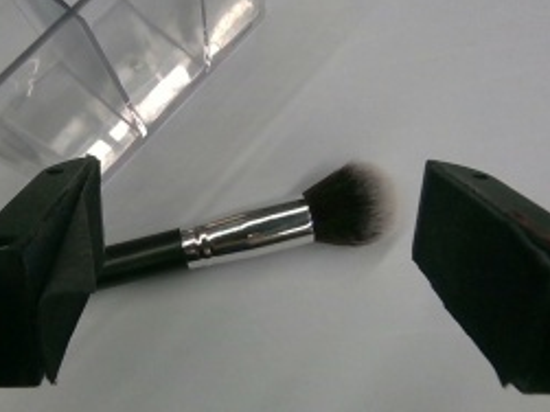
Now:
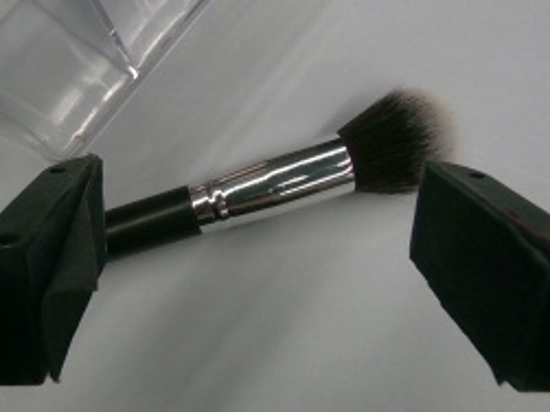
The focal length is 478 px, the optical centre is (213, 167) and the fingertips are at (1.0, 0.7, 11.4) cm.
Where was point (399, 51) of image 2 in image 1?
[358, 129]
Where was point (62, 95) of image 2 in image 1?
[80, 144]
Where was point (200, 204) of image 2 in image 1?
[189, 245]
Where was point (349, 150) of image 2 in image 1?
[310, 209]
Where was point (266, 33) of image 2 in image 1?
[252, 107]
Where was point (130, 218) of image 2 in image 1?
[129, 252]
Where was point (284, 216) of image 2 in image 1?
[257, 259]
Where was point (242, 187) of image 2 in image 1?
[223, 233]
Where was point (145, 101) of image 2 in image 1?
[149, 156]
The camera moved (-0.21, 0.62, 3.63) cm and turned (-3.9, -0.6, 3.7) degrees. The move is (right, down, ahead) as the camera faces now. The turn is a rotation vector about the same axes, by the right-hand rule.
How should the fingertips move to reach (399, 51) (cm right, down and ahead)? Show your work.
Same point in image 1: (358, 129)
Lens distortion: small
Corrected for the turn = (358, 129) rotated by (3.9, 0.6, -3.7) degrees = (361, 86)
Parallax in x = 361 - 399 = -38 px
Pixels from centre = 361 - 213 = 148 px
Depth = (focal length * move right - pixels from centre * move ahead) / parallax = (478 * (-0.21) - 148 * 3.63) / (-38) = (-100.38 - 537.24) / (-38) = -637.62 / (-38) = 16.8 cm
Right of the camera = (x - centre x) * depth / focal length = (399 - 213) * 16.8 / 478 = 6.5 cm
Down from the camera = (y - centre y) * depth / focal length = (51 - 167) * 16.8 / 478 = -4.1 cm
Offset = (right, down, depth) - fingertips = (6.5, -4.1, 16.8) - (1.0, 0.7, 11.4) = (5.5, -4.8, 5.4) cm
Between the fingers? no
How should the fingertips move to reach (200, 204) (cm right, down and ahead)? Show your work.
Same point in image 1: (189, 245)
Lens distortion: small
Corrected for the turn = (189, 245) rotated by (3.9, 0.6, -3.7) degrees = (198, 213)
Parallax in y = 213 - 204 = 9 px, too small to triangulate
Depth: about 14.9 cm
Right of the camera = (x - centre x) * depth / focal length = (200 - 213) * 14.9 / 478 = -0.4 cm
Down from the camera = (y - centre y) * depth / focal length = (204 - 167) * 14.9 / 478 = 1.2 cm
Offset = (right, down, depth) - fingertips = (-0.4, 1.2, 14.9) - (1.0, 0.7, 11.4) = (-1.4, 0.5, 3.5) cm
Between the fingers? no
